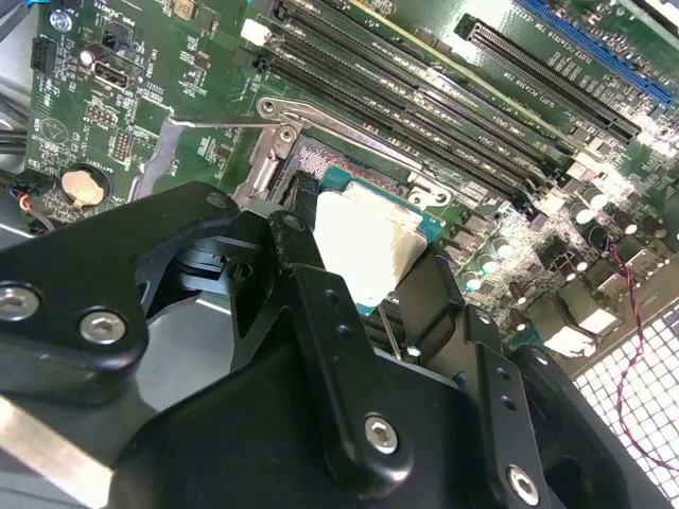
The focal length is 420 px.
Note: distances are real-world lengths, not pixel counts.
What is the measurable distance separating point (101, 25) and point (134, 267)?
0.148 m

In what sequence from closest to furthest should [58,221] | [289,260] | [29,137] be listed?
[289,260], [29,137], [58,221]

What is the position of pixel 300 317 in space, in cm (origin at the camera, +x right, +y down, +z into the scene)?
(-0.7, 1.2, 8.0)

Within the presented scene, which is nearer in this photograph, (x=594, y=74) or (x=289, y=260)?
(x=289, y=260)

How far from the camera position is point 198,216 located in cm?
9.5

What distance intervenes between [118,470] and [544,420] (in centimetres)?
9.4

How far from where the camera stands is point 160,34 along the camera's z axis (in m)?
0.171

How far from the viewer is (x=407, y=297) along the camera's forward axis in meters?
0.146

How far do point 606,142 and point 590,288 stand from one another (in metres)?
0.081

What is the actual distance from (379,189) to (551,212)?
0.341ft

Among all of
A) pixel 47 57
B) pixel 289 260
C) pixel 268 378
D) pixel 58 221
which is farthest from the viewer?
pixel 58 221

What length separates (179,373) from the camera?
0.681ft

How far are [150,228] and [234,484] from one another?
52 mm

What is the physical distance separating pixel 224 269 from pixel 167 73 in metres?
0.120

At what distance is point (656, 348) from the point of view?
20.1cm

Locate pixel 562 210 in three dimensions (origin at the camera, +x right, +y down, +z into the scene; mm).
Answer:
(115, -21, 213)

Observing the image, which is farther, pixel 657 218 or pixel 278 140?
pixel 657 218

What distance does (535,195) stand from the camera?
0.193 meters

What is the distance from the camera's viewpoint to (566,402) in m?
0.100

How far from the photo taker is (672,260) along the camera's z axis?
208 mm

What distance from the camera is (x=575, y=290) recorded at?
233 mm

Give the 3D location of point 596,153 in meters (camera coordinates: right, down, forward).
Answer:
(0.121, -0.046, 0.194)

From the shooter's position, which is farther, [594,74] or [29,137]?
[29,137]
